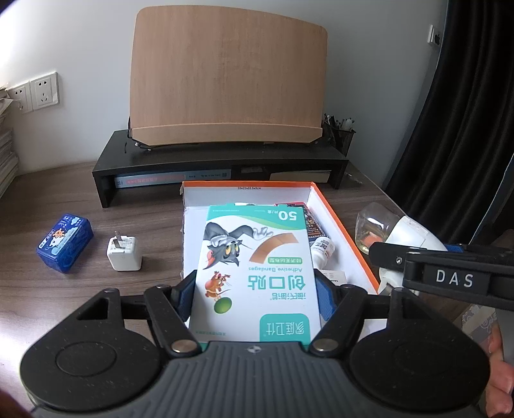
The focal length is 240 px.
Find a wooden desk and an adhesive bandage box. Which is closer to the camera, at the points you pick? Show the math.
Wooden desk: pixel (59, 295), depth: about 22.8 cm
Adhesive bandage box: pixel (260, 267), depth: about 13.2 cm
Compare the depths: 13.2 < 22.8
Closer: adhesive bandage box
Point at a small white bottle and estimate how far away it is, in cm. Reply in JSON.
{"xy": [323, 249], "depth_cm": 31.4}
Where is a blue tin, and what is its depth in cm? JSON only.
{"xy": [64, 243], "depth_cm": 25.5}
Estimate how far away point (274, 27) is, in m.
0.355
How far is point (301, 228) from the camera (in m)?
0.153
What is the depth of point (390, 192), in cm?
84.6
